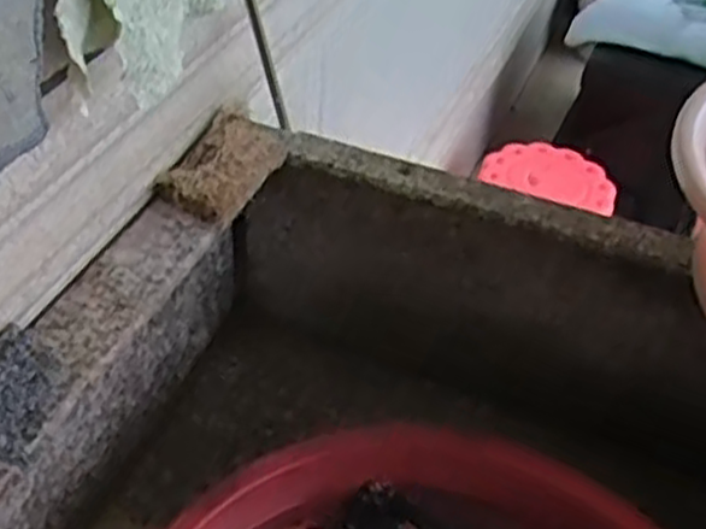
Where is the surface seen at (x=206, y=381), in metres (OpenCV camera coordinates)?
(-0.133, 0.106, 0.854)

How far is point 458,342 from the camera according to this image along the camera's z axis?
0.83 meters

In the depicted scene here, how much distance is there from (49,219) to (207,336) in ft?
0.94

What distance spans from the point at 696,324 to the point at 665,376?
0.07 metres

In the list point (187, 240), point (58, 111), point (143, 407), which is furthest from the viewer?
point (143, 407)

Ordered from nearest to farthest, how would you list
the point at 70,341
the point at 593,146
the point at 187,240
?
the point at 70,341, the point at 187,240, the point at 593,146

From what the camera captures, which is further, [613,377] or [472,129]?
[472,129]

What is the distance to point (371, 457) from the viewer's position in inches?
26.49

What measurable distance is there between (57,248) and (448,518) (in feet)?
1.04

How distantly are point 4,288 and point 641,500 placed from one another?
0.57 m

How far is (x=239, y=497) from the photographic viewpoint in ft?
2.06

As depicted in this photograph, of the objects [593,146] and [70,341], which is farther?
[593,146]

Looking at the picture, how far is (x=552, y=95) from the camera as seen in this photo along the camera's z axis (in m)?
2.22

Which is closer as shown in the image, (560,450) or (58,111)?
(58,111)

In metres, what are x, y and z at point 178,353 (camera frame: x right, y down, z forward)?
(-0.150, 0.077, 0.809)

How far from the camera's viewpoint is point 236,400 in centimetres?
83.9

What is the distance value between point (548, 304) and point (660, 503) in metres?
0.22

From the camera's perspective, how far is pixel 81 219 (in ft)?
2.02

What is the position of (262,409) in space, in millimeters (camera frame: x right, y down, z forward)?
(-80, 127, 832)

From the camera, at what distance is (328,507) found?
67.1 centimetres

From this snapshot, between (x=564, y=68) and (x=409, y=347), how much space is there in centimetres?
150.2

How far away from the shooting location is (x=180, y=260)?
0.66m

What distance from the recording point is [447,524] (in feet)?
2.14
